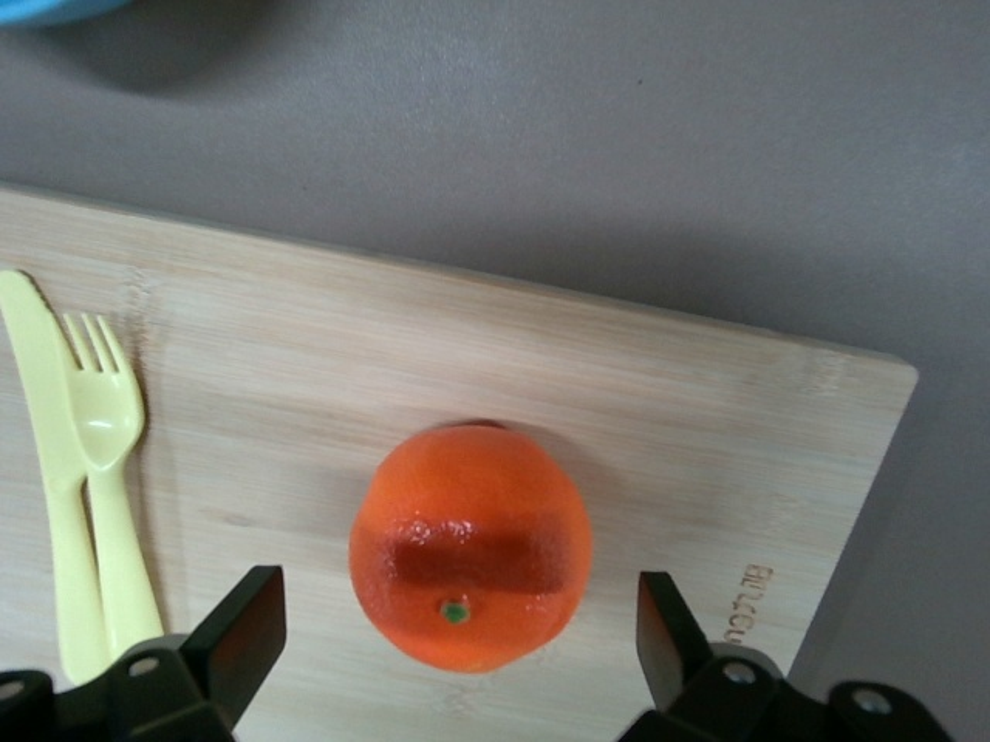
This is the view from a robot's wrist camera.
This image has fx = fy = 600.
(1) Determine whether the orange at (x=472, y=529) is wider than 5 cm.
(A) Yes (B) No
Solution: A
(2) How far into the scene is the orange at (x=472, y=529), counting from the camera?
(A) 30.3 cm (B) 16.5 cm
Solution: B
